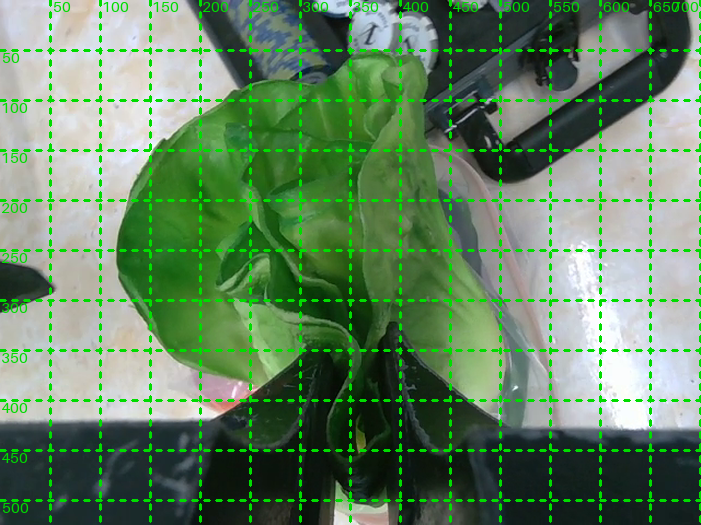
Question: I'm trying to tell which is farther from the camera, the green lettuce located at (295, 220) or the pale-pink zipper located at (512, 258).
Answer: the pale-pink zipper

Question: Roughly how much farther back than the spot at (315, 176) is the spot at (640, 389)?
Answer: 5.0 in

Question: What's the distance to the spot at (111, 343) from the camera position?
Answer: 14.9 in

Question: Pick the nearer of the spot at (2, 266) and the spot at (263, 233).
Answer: the spot at (263, 233)

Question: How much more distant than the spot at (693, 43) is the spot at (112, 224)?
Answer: 4.3 in

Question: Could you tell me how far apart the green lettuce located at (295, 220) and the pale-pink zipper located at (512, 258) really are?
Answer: 8.0 in

